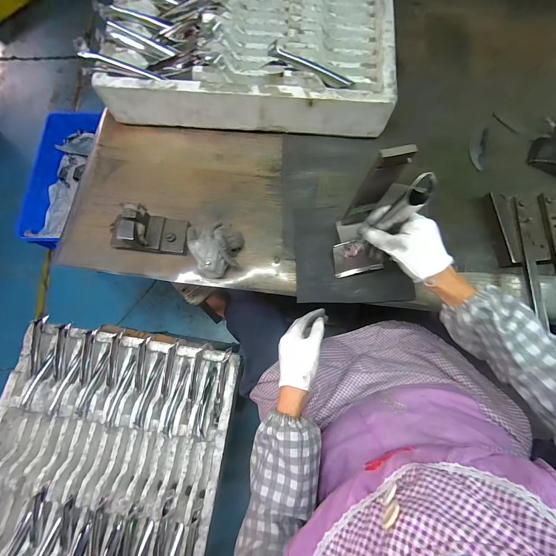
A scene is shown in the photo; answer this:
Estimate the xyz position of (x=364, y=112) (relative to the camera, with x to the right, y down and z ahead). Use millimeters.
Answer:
(165, -315, 516)

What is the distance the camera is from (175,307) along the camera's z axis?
126.4 cm

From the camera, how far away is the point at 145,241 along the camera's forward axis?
1.536 ft

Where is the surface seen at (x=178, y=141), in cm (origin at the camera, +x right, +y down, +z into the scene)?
(-20.9, -28.8, 57.0)

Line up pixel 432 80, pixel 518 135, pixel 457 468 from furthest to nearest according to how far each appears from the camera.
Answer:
pixel 432 80, pixel 518 135, pixel 457 468

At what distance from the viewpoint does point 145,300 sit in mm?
1284

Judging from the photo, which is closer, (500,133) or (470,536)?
(470,536)

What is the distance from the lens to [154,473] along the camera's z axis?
63.6 centimetres

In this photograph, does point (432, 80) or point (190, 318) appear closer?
point (432, 80)

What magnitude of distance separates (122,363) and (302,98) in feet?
2.404

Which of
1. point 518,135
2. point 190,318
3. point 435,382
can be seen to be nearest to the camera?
point 435,382

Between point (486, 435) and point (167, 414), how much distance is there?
62.0 centimetres

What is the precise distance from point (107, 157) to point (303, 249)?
442mm

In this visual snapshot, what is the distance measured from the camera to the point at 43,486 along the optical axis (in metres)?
0.602

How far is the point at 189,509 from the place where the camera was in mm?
595

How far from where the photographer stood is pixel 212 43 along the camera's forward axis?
0.498 m

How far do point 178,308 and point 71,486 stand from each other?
2.390 feet

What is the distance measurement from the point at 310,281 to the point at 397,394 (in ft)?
0.759

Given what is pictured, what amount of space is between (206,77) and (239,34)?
149mm

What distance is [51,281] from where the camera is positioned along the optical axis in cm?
129.3

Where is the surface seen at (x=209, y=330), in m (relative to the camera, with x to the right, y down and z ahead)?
(-0.310, 0.241, 1.231)

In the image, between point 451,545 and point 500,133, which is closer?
point 451,545

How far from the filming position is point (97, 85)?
49.0 cm
